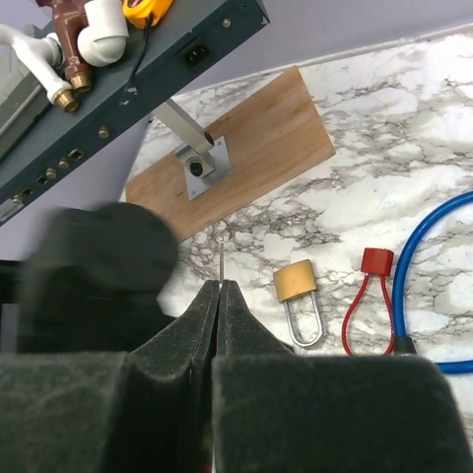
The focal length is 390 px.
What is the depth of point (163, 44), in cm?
35.5
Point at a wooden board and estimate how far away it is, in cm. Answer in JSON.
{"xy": [273, 132], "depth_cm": 66.2}
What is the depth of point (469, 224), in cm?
43.8
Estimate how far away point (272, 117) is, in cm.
67.7
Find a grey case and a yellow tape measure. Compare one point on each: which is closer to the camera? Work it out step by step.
Grey case: at (6, 102), depth ≈ 43.1 cm
Yellow tape measure: at (138, 19), depth ≈ 36.7 cm
Comparison: 36.7 < 43.1
Closer to the camera: yellow tape measure
